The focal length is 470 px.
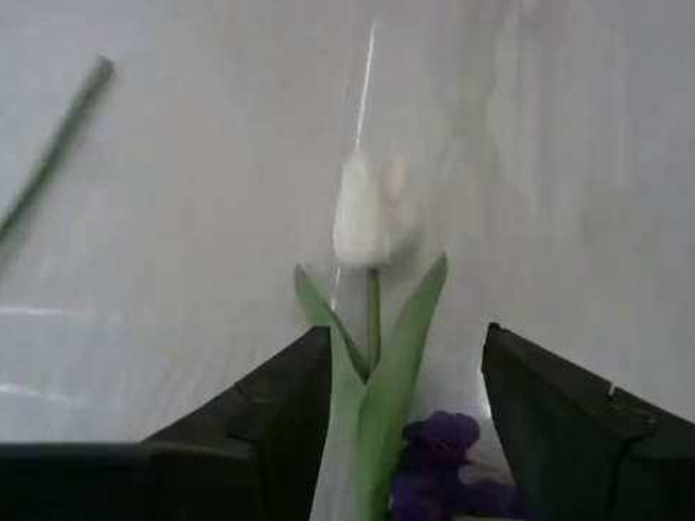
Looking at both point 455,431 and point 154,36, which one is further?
point 154,36

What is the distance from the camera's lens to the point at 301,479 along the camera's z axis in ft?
0.256

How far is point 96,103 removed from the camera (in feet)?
0.711

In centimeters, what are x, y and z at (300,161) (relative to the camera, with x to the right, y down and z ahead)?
(-2.0, -4.2, 20.1)

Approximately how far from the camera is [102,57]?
0.224 meters

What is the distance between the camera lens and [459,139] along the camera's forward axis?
0.198 metres

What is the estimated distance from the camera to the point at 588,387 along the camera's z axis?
0.072 metres

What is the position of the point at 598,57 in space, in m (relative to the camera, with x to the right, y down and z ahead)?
(0.113, -0.091, 0.205)

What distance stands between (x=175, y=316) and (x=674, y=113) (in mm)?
224

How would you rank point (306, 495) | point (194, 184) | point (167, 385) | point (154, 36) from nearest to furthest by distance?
1. point (306, 495)
2. point (167, 385)
3. point (194, 184)
4. point (154, 36)

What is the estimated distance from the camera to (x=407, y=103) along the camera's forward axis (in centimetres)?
20.5

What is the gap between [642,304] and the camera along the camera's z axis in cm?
17.2

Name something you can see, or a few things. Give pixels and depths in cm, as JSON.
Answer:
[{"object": "purple blossom", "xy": [436, 440], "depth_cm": 15.9}, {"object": "white tulip", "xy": [367, 210], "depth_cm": 18.9}]

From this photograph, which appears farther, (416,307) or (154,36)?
(154,36)

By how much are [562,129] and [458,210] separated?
0.059 m

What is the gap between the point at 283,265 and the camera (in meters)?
0.188

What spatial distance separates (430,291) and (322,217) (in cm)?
5.3

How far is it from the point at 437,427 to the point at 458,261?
0.063 metres
